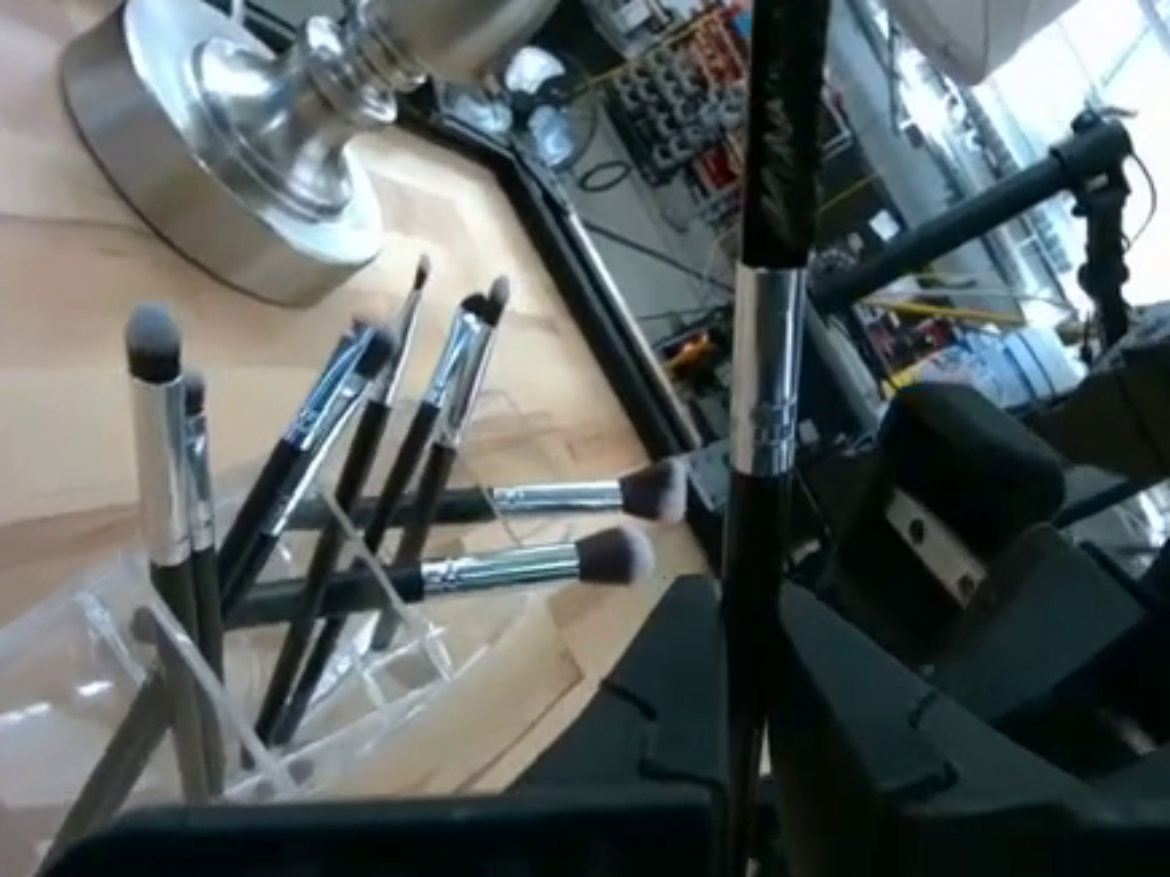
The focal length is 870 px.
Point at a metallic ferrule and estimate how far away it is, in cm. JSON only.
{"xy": [768, 288], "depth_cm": 8.3}
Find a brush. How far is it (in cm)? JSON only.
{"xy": [752, 639], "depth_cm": 9.4}
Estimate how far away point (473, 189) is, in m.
0.65
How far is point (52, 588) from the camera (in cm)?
21.2
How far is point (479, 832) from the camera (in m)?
0.04
